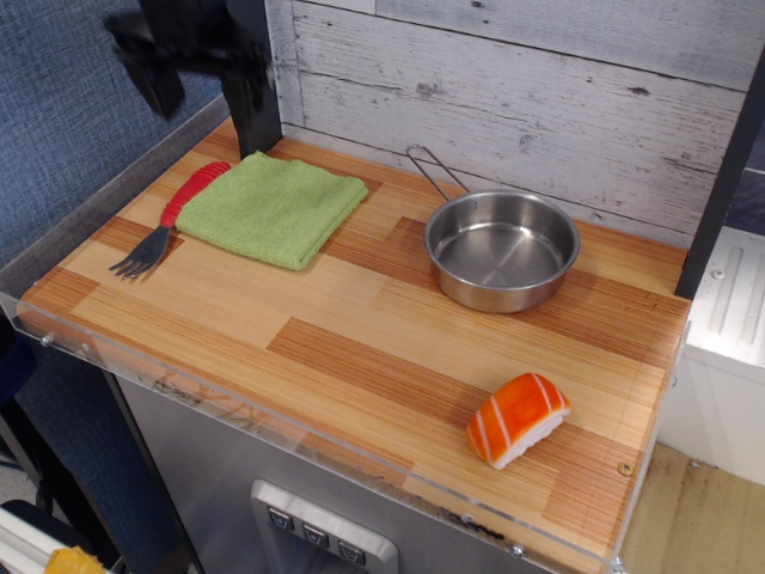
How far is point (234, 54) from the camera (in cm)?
40.8
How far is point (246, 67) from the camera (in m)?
0.42
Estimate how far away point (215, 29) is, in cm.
41.6
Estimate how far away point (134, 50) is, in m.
0.43
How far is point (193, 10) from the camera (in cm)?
39.6
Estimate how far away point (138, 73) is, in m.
0.44
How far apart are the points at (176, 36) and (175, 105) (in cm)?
7.7
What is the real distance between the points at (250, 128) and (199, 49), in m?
0.06
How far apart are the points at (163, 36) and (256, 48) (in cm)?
5.3
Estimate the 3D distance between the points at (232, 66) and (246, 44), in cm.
1.8
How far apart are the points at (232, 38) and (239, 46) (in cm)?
0.8
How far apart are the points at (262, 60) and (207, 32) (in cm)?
3.5
